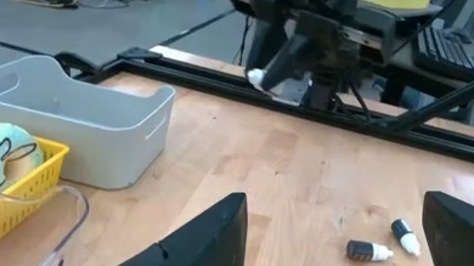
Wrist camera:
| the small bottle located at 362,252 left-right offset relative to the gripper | Right 5.7 cm |
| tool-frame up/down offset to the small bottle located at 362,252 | Down 19.9 cm |
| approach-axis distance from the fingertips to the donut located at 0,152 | 20.8 cm |
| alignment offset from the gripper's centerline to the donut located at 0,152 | Left 26.3 cm, down 7.0 cm |
